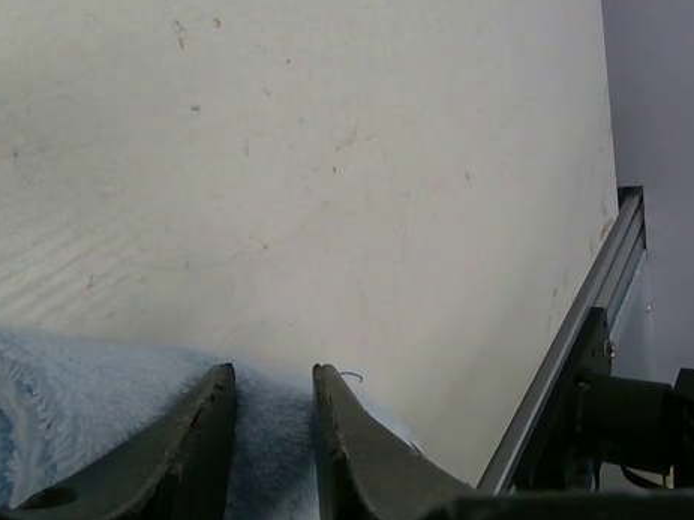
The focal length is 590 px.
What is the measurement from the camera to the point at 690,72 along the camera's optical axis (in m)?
0.56

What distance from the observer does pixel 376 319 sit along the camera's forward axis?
0.24 m

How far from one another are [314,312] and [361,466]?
5.11 inches

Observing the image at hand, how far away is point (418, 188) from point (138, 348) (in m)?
0.17

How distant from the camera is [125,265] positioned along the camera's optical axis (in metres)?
0.15

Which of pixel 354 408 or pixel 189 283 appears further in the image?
pixel 189 283

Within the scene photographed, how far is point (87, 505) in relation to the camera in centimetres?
6.4

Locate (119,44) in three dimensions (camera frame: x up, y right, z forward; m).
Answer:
(0.055, -0.058, 0.146)

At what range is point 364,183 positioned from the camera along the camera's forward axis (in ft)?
0.77

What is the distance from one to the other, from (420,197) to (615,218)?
388mm

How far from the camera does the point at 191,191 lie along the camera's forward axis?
0.541 ft

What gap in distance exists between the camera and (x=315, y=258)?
211 millimetres

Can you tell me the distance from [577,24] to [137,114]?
16.35 inches

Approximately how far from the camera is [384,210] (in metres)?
0.25

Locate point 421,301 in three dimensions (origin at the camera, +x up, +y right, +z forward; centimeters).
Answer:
(-2.0, 3.4, 27.6)

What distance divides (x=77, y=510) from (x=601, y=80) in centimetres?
55.8

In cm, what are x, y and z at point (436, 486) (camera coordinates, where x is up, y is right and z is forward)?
(-2.9, 1.2, 7.6)

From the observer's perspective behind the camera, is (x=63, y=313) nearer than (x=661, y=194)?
Yes

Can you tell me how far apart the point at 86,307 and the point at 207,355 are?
0.04 meters

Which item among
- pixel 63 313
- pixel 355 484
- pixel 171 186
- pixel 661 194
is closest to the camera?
pixel 355 484

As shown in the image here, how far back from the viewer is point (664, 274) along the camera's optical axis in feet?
2.21

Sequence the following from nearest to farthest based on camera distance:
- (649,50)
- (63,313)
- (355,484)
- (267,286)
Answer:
(355,484), (63,313), (267,286), (649,50)

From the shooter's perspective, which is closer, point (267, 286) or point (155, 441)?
point (155, 441)
